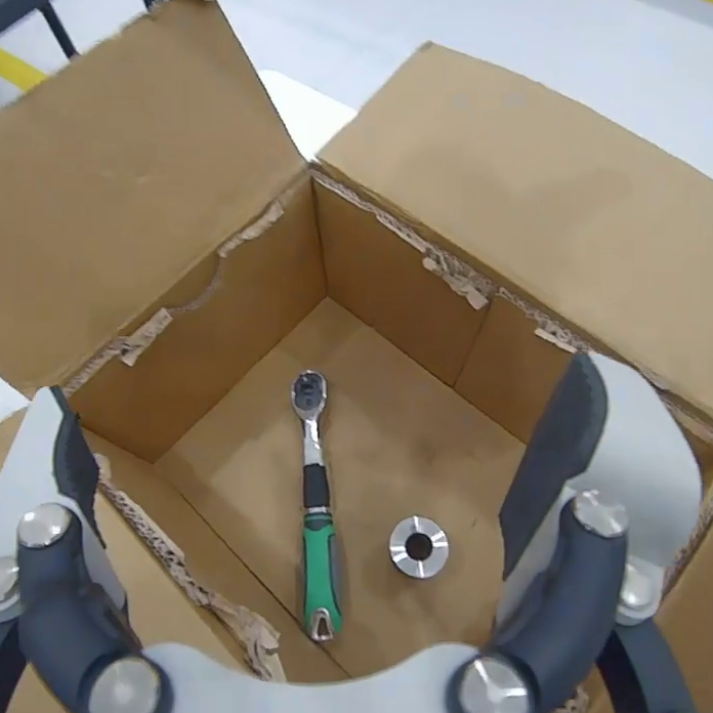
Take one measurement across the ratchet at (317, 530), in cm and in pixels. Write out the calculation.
Physical size ≈ 19.1 cm
Edge pixels: (311, 371), (322, 642)
Size in pixels = √((322 − 311)² + (642 − 371)²) = 271 px
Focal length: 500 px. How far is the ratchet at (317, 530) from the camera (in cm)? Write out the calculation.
Distance = focal length × physical size ÷ size in pixels = 500 × 19.1 ÷ 271 = 35.2 cm
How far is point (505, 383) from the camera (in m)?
0.351
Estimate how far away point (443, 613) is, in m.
0.352
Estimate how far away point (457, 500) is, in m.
0.383
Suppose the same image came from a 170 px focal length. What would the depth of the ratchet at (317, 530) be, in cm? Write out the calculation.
Distance = focal length × physical size ÷ size in pixels = 170 × 19.1 ÷ 271 = 12.0 cm
